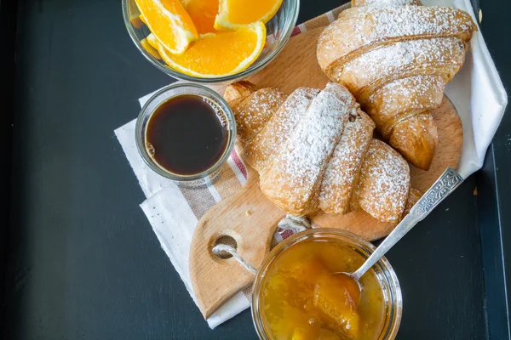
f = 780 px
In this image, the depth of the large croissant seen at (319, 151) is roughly 47.9 cm.
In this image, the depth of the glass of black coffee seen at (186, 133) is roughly 51.6 cm.
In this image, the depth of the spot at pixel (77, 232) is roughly 54.7 cm.
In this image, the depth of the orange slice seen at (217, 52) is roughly 50.3 cm.
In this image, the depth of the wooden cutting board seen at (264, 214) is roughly 51.6 cm.
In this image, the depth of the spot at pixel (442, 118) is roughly 52.2 cm.
